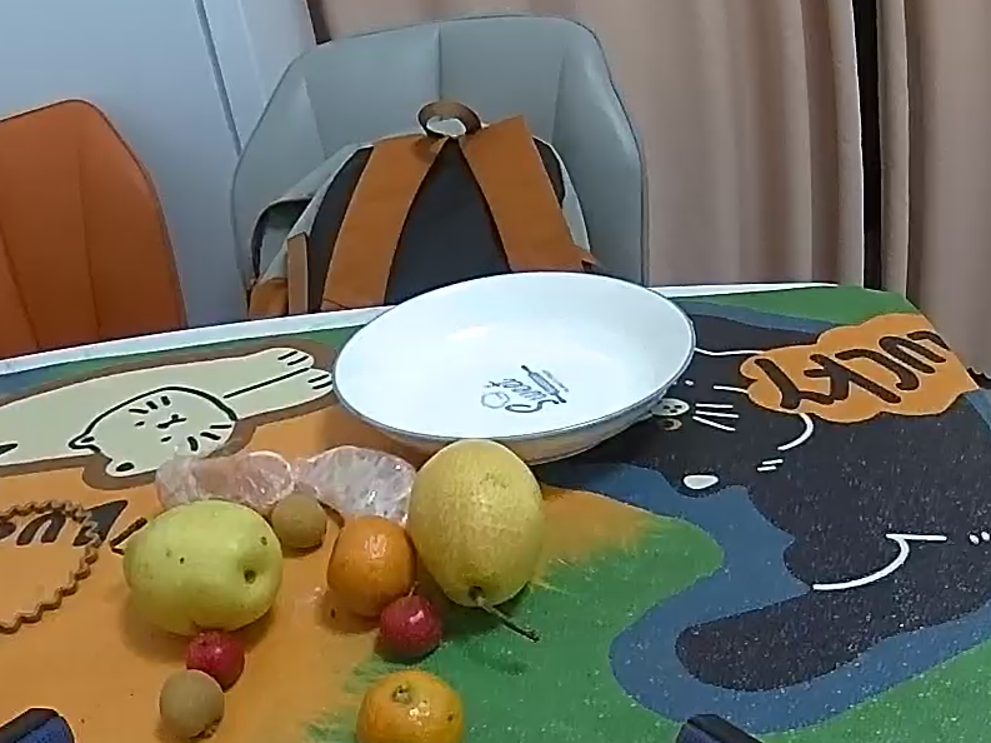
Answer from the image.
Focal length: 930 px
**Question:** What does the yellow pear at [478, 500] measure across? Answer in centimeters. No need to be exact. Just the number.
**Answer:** 6

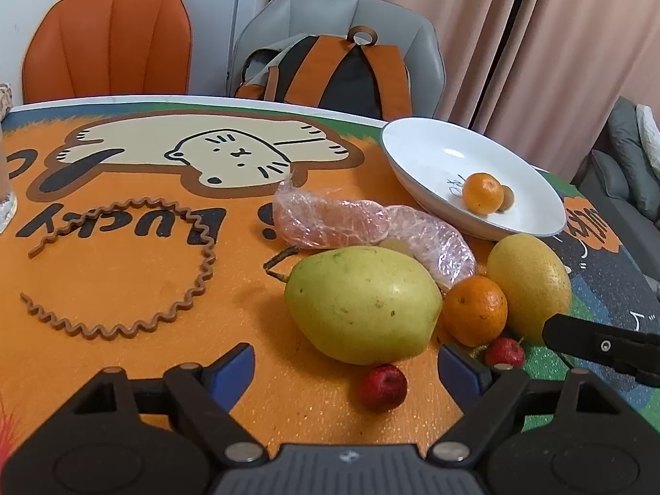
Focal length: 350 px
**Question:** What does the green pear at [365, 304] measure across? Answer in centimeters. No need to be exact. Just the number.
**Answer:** 7

